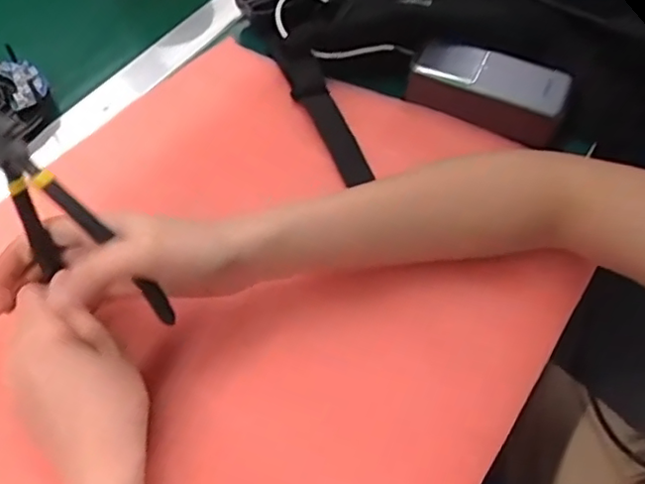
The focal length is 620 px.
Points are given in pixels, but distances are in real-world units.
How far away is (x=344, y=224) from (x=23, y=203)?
187 mm

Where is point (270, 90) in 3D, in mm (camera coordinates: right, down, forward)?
(-44, -129, 527)

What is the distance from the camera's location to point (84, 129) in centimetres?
54.9

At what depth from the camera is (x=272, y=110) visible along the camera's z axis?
52.0 centimetres

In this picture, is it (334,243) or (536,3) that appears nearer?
(334,243)

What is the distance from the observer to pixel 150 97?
501 mm

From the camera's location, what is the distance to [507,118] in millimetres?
508

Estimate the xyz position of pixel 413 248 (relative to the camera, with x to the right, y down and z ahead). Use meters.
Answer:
(0.061, 0.004, 0.412)

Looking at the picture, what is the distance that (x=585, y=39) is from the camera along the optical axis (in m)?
0.544

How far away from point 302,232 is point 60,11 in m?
0.447

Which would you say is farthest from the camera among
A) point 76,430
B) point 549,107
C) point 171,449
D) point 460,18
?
point 460,18

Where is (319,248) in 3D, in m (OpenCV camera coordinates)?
(-0.002, 0.004, 0.398)

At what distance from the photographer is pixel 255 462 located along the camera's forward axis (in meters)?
0.374

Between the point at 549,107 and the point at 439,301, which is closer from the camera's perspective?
the point at 439,301

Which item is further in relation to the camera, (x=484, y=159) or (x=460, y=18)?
(x=460, y=18)

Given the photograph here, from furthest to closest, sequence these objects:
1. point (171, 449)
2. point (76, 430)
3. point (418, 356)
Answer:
point (418, 356) → point (171, 449) → point (76, 430)

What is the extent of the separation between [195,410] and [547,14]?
0.436 m

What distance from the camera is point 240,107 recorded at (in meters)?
0.514

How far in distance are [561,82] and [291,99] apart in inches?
8.61

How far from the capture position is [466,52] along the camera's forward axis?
52.5cm

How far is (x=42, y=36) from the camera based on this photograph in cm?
66.8

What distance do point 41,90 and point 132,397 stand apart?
31.0 centimetres
